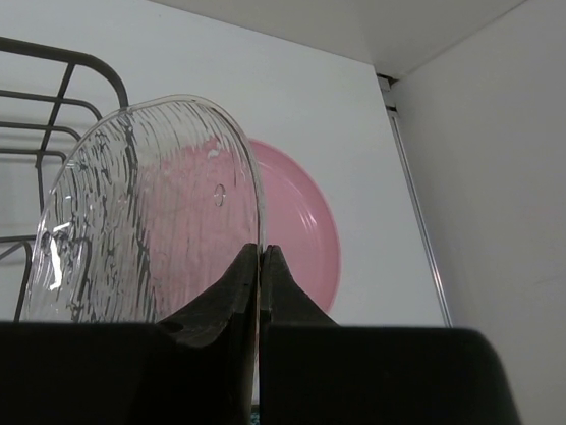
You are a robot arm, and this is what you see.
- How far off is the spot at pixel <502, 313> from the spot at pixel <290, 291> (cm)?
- Around 54.7cm.
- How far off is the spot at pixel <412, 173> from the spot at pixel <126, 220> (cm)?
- Around 53.2cm.
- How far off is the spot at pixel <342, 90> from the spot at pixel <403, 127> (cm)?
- Around 16.9cm.
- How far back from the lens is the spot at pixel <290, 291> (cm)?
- Around 9.8cm.
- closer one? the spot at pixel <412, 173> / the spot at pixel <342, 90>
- The spot at pixel <342, 90>.
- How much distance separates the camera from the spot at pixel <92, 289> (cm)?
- Around 19.3cm.
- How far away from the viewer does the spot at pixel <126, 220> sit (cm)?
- Around 19.2cm.
